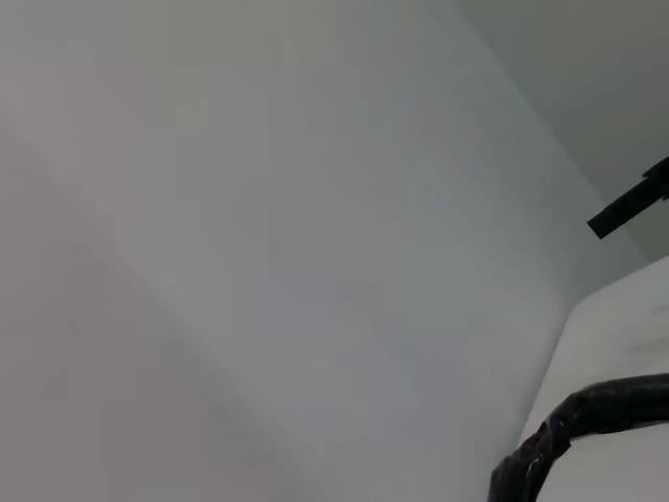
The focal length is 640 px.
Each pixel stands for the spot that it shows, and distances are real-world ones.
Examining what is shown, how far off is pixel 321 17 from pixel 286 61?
0.305 ft

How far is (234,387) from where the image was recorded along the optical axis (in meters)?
0.395

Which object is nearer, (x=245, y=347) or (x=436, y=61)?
(x=245, y=347)

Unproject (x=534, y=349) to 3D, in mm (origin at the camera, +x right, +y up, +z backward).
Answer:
(209, -97, -646)

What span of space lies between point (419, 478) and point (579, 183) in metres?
0.577

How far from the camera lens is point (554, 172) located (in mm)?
865

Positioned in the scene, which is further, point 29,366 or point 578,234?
point 578,234

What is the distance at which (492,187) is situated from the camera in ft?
2.384

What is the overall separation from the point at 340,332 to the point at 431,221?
0.191 metres

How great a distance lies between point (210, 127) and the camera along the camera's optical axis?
1.542ft

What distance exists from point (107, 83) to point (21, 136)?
77 mm

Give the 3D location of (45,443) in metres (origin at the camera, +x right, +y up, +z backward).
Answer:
(-0.138, -0.093, -0.314)

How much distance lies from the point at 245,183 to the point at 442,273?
0.715 feet

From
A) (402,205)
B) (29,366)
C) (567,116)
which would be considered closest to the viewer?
(29,366)

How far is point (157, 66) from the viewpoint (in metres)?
0.459

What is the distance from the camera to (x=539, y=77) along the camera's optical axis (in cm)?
85.8

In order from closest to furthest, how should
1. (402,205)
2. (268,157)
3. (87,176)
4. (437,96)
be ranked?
(87,176)
(268,157)
(402,205)
(437,96)

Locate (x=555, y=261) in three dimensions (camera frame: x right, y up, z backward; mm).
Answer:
(270, -10, -758)

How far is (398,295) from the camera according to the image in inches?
21.04

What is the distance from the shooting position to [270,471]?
38.7cm

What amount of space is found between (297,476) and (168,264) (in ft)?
0.508

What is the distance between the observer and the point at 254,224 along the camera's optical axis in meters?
0.459

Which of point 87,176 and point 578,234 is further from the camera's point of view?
point 578,234
